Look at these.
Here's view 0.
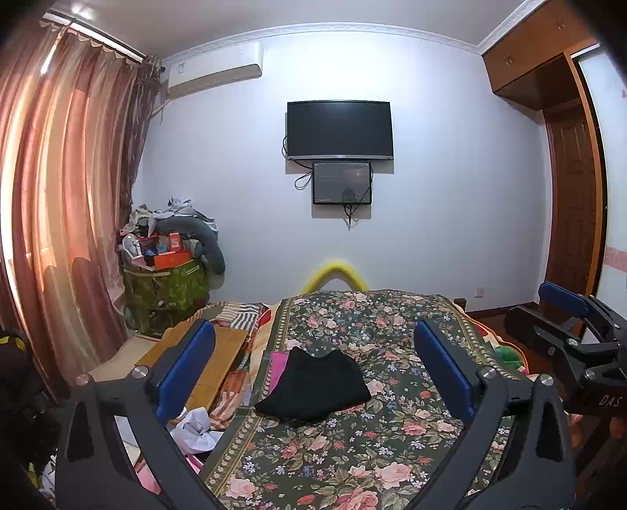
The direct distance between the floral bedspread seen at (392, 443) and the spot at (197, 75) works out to 7.4 feet.
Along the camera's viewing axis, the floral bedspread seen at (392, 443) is 1.0 feet out.
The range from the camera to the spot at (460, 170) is 5.0 feet.
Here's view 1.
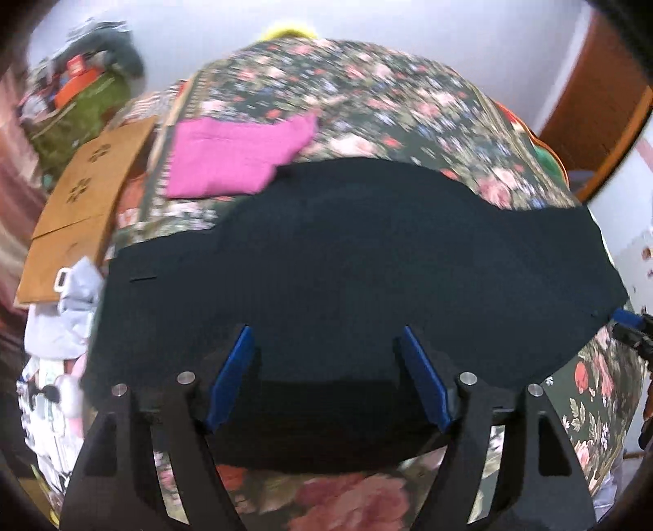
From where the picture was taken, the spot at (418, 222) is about 0.6 feet away.
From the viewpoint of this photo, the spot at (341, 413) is 0.3 feet away.
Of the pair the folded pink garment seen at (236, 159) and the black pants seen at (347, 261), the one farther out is the folded pink garment.
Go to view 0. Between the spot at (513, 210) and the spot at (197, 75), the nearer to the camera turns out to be the spot at (197, 75).
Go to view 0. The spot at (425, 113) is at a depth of 4.8 feet.
